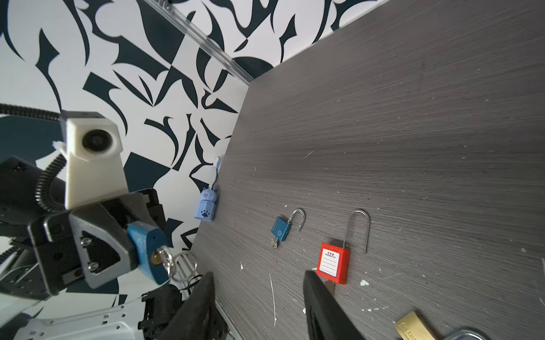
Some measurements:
> If a hand at the photo's centre reaches for the small silver key seen at [162, 255], does it go right or left?
1: right
2: left
2: left
> Would you need to subtract from the small silver key seen at [162, 255]'s x-coordinate to reach the centre's x?
1: yes
2: no
2: no
